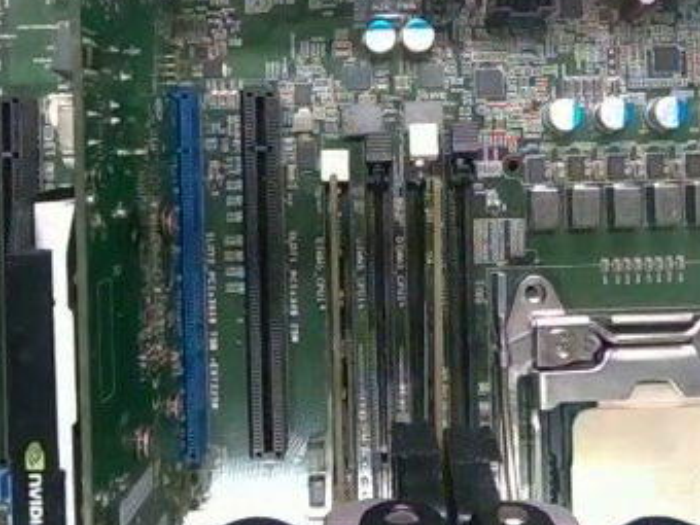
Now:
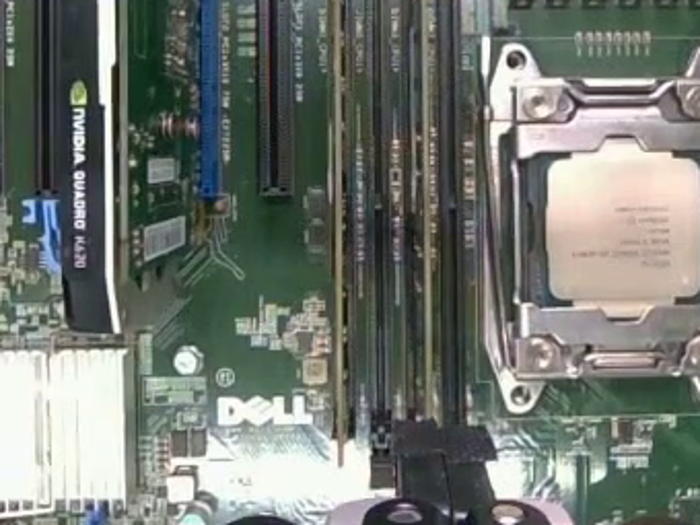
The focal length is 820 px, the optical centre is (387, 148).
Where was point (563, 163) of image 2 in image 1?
[589, 412]
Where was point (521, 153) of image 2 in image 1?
[543, 404]
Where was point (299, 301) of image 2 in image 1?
out of view
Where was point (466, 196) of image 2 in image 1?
hidden
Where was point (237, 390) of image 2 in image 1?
out of view
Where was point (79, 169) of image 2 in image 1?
out of view
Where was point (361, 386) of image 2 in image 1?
out of view
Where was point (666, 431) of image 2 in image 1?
out of view
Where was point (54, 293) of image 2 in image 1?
out of view
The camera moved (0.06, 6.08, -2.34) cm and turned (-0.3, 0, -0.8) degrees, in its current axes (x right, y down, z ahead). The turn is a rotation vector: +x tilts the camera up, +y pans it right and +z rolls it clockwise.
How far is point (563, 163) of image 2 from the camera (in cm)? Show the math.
In image 1: (589, 412)
Lens distortion: small
Corrected for the turn = (589, 412) rotated by (0.3, 0, 0.8) degrees = (585, 410)
Parallax in y = 410 - 163 = 247 px
Pixels from centre = 410 - 148 = 262 px
Depth = (focal length * move down - pixels from centre * move ahead) / parallax = (820 * 6.08 - 262 * (-2.34)) / 247 = (4985.6 - (-613.08)) / 247 = 5598.68 / 247 = 22.7 cm
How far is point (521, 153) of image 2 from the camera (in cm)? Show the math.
In image 1: (543, 404)
Lens distortion: small
Corrected for the turn = (543, 404) rotated by (0.3, 0, 0.8) degrees = (539, 401)
Parallax in y = 401 - 153 = 248 px
Pixels from centre = 401 - 148 = 253 px
Depth = (focal length * move down - pixels from centre * move ahead) / parallax = (820 * 6.08 - 253 * (-2.34)) / 248 = (4985.6 - (-592.02)) / 248 = 5577.62 / 248 = 22.5 cm
